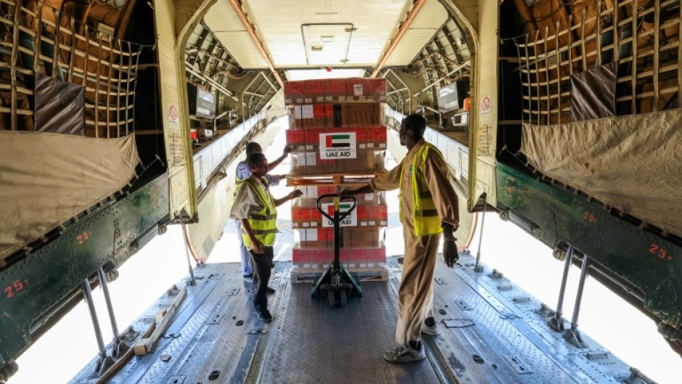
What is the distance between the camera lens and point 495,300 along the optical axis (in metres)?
4.88

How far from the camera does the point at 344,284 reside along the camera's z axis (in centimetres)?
482

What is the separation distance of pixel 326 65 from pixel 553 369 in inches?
445

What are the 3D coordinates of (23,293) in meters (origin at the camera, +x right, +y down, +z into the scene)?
(-2.67, 0.85, 2.85)

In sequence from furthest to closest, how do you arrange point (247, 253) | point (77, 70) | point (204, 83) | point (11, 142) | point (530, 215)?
point (204, 83)
point (247, 253)
point (530, 215)
point (77, 70)
point (11, 142)

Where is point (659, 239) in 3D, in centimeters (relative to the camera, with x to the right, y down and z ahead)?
(267, 40, 284)

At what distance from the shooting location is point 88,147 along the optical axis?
12.1 feet

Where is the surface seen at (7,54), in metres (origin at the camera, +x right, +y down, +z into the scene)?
(-2.89, -1.19, 2.93)

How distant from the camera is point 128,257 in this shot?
15.2ft

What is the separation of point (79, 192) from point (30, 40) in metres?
1.47

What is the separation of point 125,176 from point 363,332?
12.2ft

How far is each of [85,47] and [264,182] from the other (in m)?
2.62

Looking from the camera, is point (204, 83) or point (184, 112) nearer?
point (184, 112)

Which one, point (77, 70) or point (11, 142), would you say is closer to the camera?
point (11, 142)

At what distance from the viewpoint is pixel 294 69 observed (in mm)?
12531

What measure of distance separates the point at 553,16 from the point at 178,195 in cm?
642

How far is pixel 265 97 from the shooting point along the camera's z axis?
15266 millimetres

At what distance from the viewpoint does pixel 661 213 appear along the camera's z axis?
8.86ft

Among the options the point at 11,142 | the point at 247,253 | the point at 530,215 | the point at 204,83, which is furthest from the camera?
the point at 204,83

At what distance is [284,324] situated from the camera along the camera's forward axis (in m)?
4.33

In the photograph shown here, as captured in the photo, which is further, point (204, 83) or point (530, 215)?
point (204, 83)

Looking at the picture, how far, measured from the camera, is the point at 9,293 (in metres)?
2.70

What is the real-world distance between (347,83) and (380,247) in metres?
2.68
